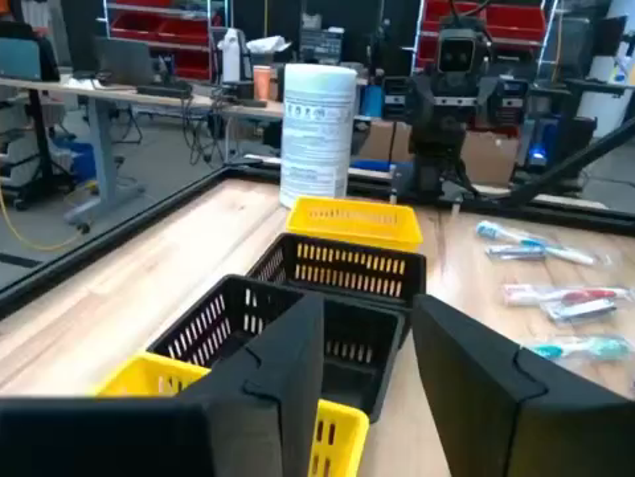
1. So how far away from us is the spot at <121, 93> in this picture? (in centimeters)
213.6 cm
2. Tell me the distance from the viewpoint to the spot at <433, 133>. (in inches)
26.7 in
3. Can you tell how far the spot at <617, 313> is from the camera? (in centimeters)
46.2 cm
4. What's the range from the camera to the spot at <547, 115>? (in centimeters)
375.6 cm
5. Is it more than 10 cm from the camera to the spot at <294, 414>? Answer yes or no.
No
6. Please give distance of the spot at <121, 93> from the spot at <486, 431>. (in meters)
2.413 m
